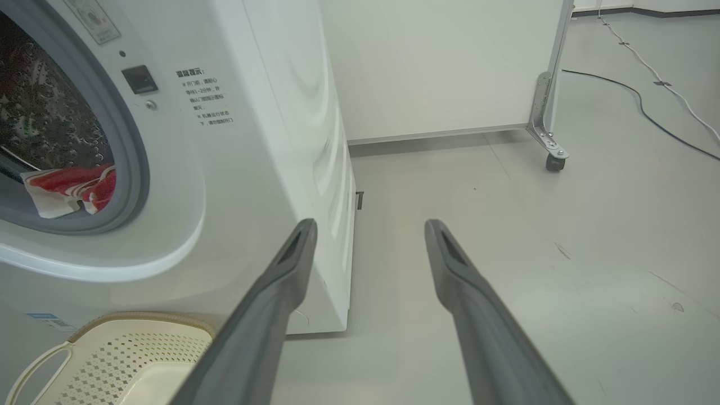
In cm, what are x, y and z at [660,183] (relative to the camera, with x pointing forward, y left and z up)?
(70.0, -82.9, 10.4)

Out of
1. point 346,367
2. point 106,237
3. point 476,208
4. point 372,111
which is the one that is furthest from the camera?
point 372,111

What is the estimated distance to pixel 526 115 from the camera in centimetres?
86.4

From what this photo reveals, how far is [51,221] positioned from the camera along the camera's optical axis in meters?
0.357

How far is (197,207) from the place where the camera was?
32.5cm

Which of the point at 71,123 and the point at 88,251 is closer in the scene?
the point at 88,251

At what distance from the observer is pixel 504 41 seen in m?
0.733

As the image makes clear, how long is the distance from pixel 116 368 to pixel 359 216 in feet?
2.020

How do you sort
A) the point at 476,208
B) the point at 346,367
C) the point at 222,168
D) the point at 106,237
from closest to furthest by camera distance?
the point at 222,168
the point at 106,237
the point at 346,367
the point at 476,208

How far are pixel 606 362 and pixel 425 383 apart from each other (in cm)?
30.0

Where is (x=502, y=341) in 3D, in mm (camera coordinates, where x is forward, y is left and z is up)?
(62, -34, -27)

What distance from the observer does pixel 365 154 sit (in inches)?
41.43

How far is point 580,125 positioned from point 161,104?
125.0cm

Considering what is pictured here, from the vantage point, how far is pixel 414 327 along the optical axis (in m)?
0.534

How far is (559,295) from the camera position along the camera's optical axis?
0.530 meters

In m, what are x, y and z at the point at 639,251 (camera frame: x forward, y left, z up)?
(0.566, -0.616, -0.064)

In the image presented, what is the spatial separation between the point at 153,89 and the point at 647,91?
68.44 inches

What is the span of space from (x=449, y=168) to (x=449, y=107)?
0.188m

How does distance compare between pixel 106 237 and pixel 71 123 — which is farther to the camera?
pixel 71 123

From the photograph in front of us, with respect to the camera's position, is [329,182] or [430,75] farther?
[430,75]

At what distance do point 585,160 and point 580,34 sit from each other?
6.003 feet

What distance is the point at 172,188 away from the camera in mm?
314

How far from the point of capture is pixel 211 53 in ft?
0.672
